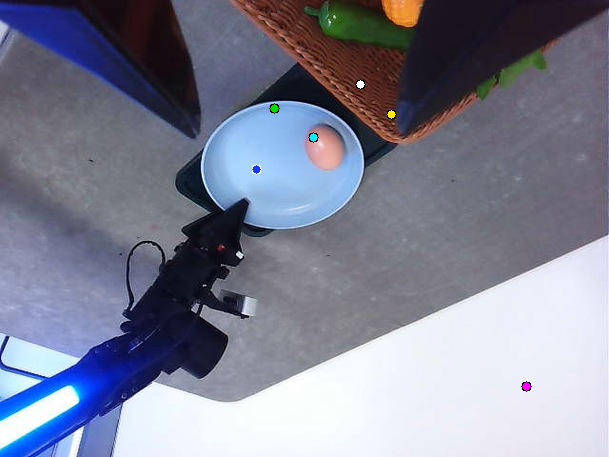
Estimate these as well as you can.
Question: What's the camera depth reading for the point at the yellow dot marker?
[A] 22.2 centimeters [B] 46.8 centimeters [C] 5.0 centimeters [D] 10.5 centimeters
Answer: [B]

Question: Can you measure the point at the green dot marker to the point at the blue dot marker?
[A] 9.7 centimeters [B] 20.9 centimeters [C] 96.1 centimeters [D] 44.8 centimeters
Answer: [A]

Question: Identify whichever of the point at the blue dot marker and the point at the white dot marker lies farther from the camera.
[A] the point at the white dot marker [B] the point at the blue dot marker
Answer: [B]

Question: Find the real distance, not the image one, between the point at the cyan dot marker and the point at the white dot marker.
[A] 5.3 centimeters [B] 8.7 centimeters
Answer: [B]

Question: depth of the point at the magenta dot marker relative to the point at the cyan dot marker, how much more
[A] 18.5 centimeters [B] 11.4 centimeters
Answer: [A]

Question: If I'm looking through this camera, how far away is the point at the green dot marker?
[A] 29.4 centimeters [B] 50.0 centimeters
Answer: [B]

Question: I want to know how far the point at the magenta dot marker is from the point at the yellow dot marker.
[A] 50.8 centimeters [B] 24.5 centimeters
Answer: [A]

